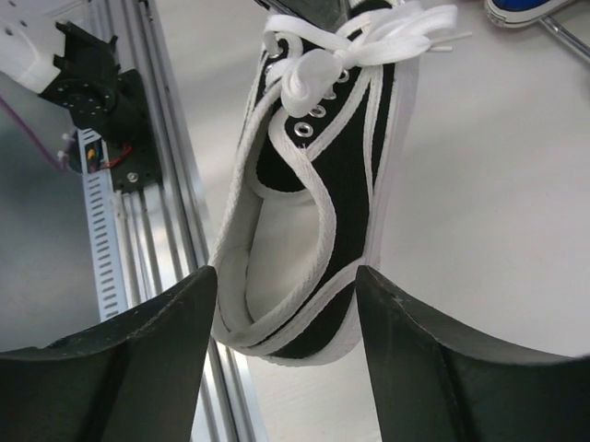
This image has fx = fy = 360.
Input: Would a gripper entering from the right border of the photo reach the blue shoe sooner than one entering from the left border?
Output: Yes.
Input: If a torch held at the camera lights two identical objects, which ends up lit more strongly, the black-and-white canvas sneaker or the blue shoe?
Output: The black-and-white canvas sneaker.
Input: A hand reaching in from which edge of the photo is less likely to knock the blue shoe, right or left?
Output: Left.
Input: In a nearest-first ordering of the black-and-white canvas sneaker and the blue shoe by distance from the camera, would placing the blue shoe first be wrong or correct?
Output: Wrong.
